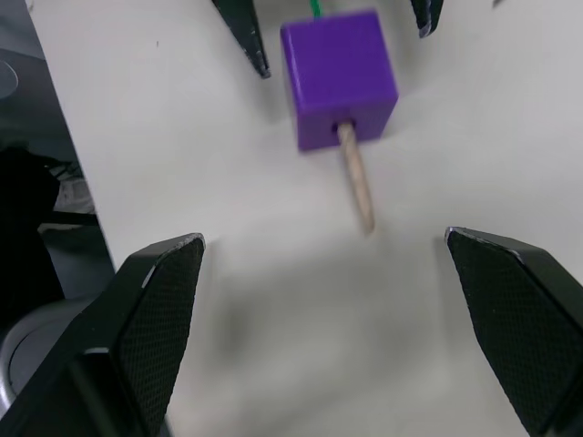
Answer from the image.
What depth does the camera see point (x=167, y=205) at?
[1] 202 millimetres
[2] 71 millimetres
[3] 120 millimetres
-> 3
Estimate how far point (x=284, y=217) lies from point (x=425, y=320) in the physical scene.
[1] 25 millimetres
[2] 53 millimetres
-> 2
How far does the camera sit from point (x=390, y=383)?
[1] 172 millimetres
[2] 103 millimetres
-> 2
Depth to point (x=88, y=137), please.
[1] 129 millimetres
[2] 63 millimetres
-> 1
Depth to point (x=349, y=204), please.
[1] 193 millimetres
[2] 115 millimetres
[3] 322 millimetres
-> 2
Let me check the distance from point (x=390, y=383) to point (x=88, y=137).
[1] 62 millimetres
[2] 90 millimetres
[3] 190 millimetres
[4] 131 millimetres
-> 4
